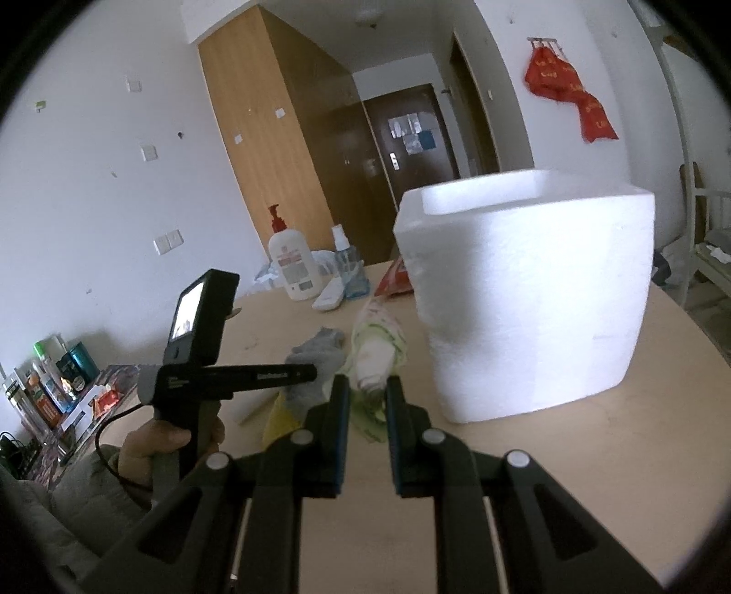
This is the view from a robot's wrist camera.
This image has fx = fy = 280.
Depth of the white foam box at pixel x=530, y=292 from the viewer? -> Approximately 136 millimeters
How long would a straight line from the white foam box at pixel x=530, y=292 to pixel x=133, y=259 be? -> Approximately 1444 millimeters
What's the range from the camera to pixel x=539, y=414? -> Approximately 183 millimeters
How far is pixel x=183, y=168 from me, looking through this camera? -> Approximately 1223 millimeters
how far away is pixel x=402, y=507 from the camera in this shot -> Approximately 159 millimeters
